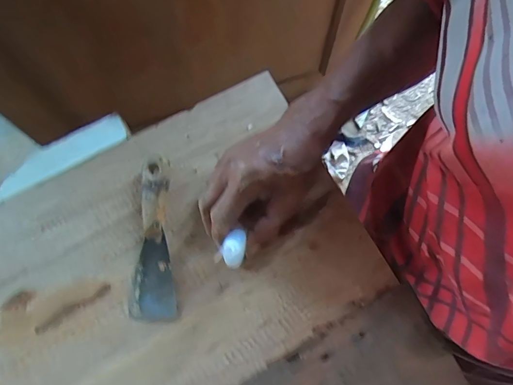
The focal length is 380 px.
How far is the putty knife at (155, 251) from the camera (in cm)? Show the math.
Edges: (154, 158), (153, 321)
Real size across the view ≈ 16.5 cm
Size in pixels = √((154 - 153)² + (321 - 158)²) = 163 px
Distance = focal length × real size / size in pixels = 380 × 16.5 / 163 = 38.5 cm
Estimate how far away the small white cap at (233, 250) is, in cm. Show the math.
Edges: (238, 227), (232, 268)
Real size across the view ≈ 3.7 cm
Size in pixels = √((238 - 232)² + (268 - 227)²) = 41 px
Distance = focal length × real size / size in pixels = 380 × 3.7 / 41 = 34.3 cm
